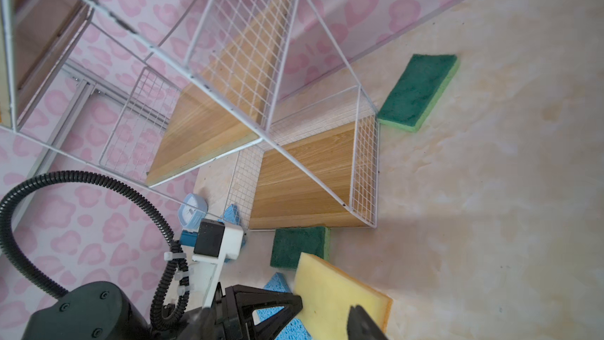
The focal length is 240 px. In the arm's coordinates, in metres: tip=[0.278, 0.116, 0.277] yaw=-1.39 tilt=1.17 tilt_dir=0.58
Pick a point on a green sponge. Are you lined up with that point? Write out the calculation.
Green sponge: at (427, 74)
Spot straight below the gripper: (443, 333)
Offset right in the image: about 0.084 m (measured in the arm's xy plane; from this camera angle, the point appears left of the landing spot)
Offset up in the image: about 0.325 m
Image right, in the arm's axes = (cos(yaw), sin(yaw)) = (cos(-1.39), sin(-1.39)) = (0.180, -0.984)
Image up, in the arm's axes = (-sin(yaw), cos(yaw)) = (0.984, 0.180)
Move = offset right * image right + offset up * image up = 0.084 * (0.180, -0.984) + 0.325 * (0.984, 0.180) = (0.335, -0.024) m
New position = tip + move = (0.278, 0.116) + (0.335, -0.024) = (0.613, 0.092) m
Length of the move = sqrt(0.335^2 + (-0.024)^2) = 0.336 m
Lined up (within 0.02 m)? 0.336 >= 0.02, so no
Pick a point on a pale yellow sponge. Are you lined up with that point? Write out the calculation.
Pale yellow sponge: at (329, 291)
Spot straight below the gripper: (443, 333)
Offset right in the image: about -0.067 m
Offset up in the image: about 0.033 m
Image right, in the arm's axes = (cos(yaw), sin(yaw)) = (cos(-1.39), sin(-1.39)) = (0.180, -0.984)
Image up, in the arm's axes = (-sin(yaw), cos(yaw)) = (0.984, 0.180)
Move = offset right * image right + offset up * image up = -0.067 * (0.180, -0.984) + 0.033 * (0.984, 0.180) = (0.020, 0.072) m
New position = tip + move = (0.278, 0.116) + (0.020, 0.072) = (0.298, 0.188) m
Length of the move = sqrt(0.020^2 + 0.072^2) = 0.075 m
Lined up (within 0.02 m)? 0.075 >= 0.02, so no
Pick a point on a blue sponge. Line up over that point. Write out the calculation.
Blue sponge: at (292, 339)
Spot straight below the gripper: (443, 333)
Offset right in the image: about -0.208 m
Offset up in the image: about -0.008 m
Image right, in the arm's axes = (cos(yaw), sin(yaw)) = (cos(-1.39), sin(-1.39)) = (0.180, -0.984)
Image up, in the arm's axes = (-sin(yaw), cos(yaw)) = (0.984, 0.180)
Move = offset right * image right + offset up * image up = -0.208 * (0.180, -0.984) + (-0.008) * (0.984, 0.180) = (-0.045, 0.203) m
New position = tip + move = (0.278, 0.116) + (-0.045, 0.203) = (0.233, 0.319) m
Length of the move = sqrt((-0.045)^2 + 0.203^2) = 0.208 m
Lined up to begin with (within 0.02 m)? 0.208 >= 0.02, so no
